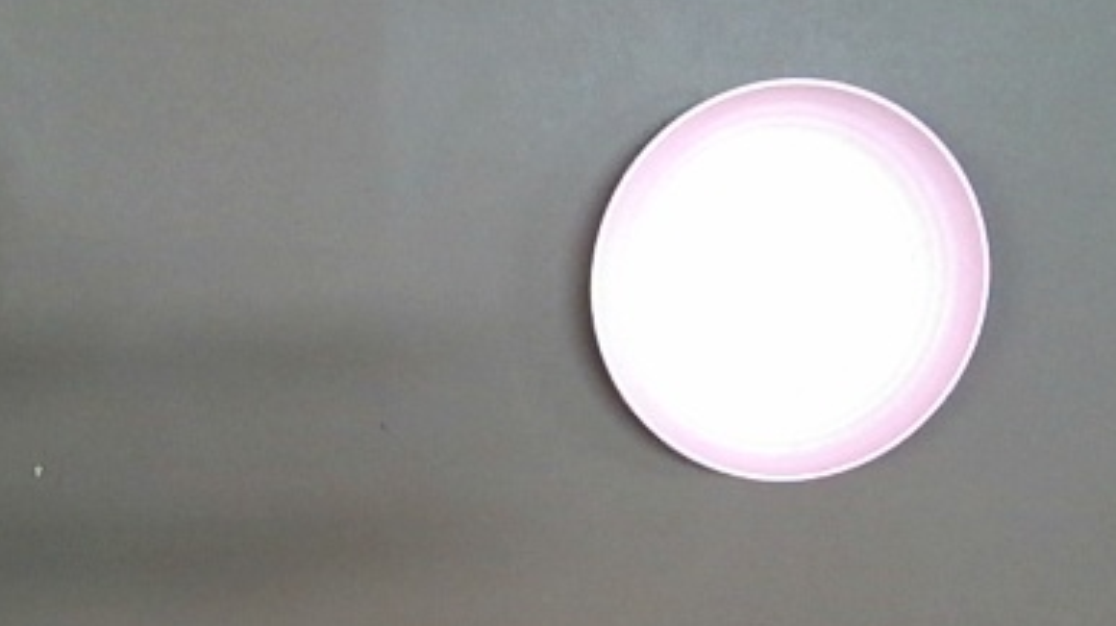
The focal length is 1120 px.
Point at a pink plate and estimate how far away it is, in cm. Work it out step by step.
Pixel: (788, 252)
Opposite edges: (790, 79), (790, 480)
Apparent size = 480 - 79 = 401 px
Physical size ≈ 20.1 cm
Depth = focal length × physical size / apparent size = 1120 × 20.1 / 401 = 56.1 cm
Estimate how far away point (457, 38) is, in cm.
54.4
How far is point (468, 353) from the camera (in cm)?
57.8
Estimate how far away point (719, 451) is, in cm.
58.1
